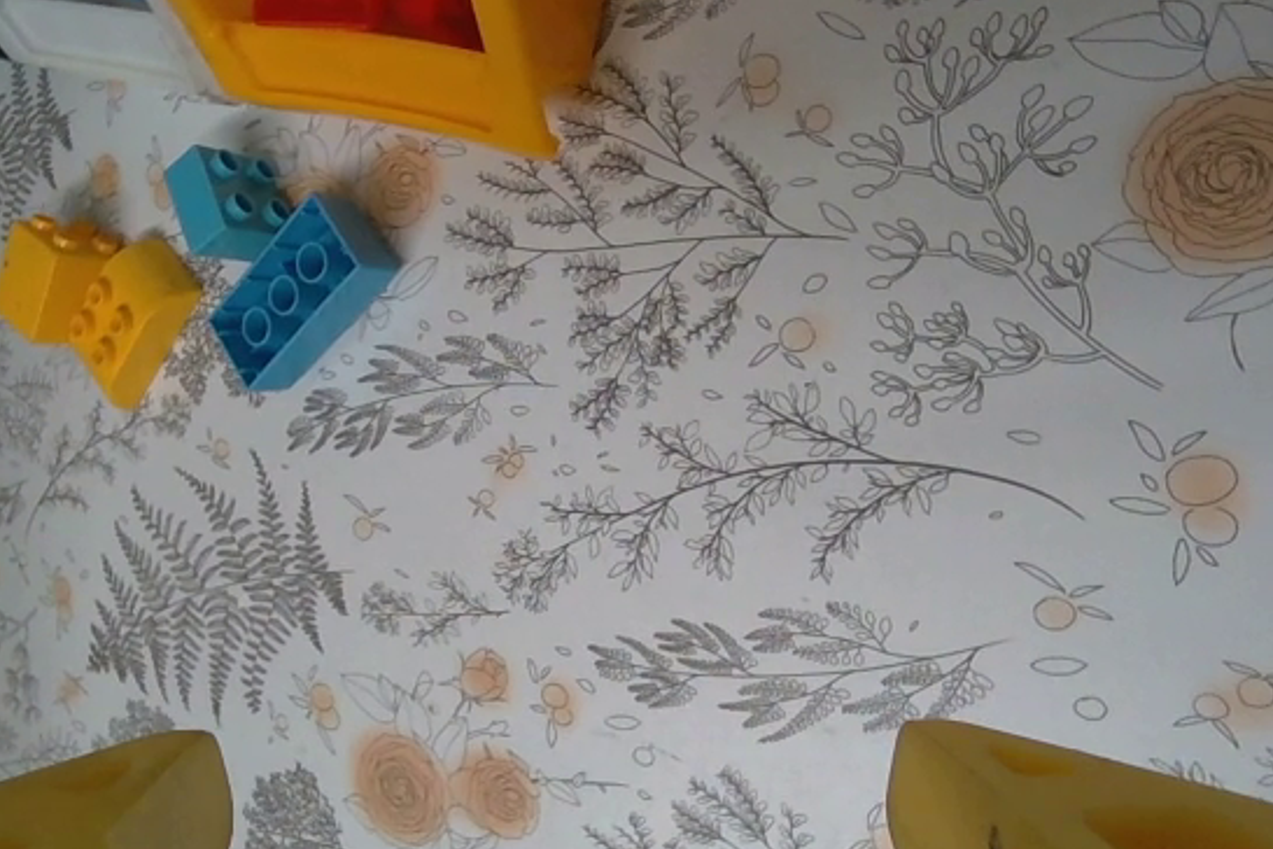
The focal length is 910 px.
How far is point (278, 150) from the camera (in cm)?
32.2
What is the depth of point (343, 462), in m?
0.316
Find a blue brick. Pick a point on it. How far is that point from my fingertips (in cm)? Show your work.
Where the fingertips would meet: pixel (559, 768), depth ≈ 9.3 cm
Blue brick: pixel (325, 264), depth ≈ 28.5 cm
Forward = object depth - fingertip depth = 28.5 - 9.3 = 19.2 cm
Right of the fingertips ≈ -7.1 cm
Down from the fingertips ≈ -8.5 cm
Distance = √(forward² + right² + down²) = √(19.2² + (-7.1)² + (-8.5)²) = 22.2 cm
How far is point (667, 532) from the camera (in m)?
0.258
